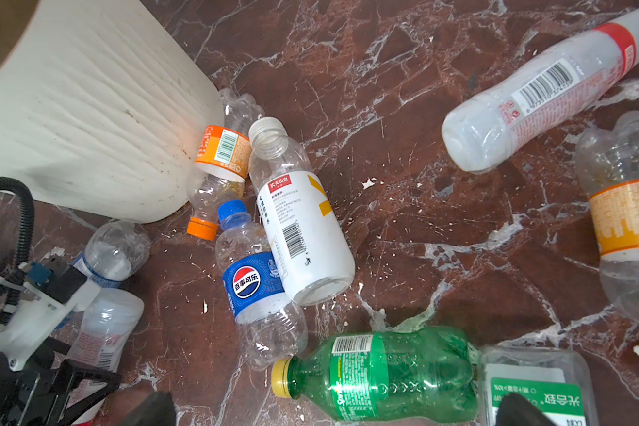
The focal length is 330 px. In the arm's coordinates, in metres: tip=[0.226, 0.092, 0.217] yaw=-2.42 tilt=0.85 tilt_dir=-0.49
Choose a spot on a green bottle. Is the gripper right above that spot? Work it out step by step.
Green bottle: at (385, 369)
Going straight down, the gripper lands at: (413, 365)
Offset right in the image ~ -0.019 m
Offset up in the image ~ -0.003 m
Image right, in the arm's axes = (cos(yaw), sin(yaw)) = (cos(-2.42), sin(-2.42)) = (-0.751, -0.661)
Image up, in the arm's axes = (-sin(yaw), cos(yaw)) = (0.661, -0.751)
Move = offset right * image right + offset up * image up = -0.019 * (-0.751, -0.661) + (-0.003) * (0.661, -0.751) = (0.012, 0.015) m
Goal = tip + move = (0.226, 0.092) + (0.012, 0.015) = (0.238, 0.107) m
Distance to move = sqrt(0.012**2 + 0.015**2) = 0.019 m
Lined up (within 0.02 m)? 0.019 < 0.02, so yes
